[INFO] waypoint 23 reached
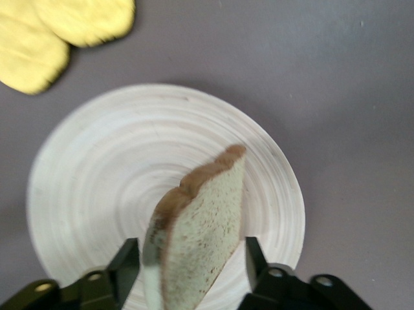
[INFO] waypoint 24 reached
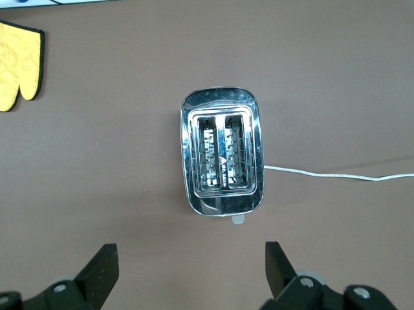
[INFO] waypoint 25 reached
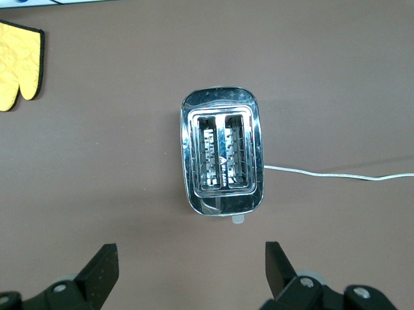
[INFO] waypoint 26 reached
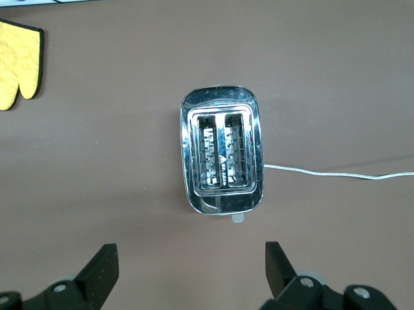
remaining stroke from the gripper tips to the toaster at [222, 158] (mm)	320
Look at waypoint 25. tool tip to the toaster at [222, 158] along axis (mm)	322
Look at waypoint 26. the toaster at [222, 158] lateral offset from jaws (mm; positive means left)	-40
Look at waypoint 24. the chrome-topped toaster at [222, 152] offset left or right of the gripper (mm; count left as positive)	-41
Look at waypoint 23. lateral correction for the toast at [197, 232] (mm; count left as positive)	-4
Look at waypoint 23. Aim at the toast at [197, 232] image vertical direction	up
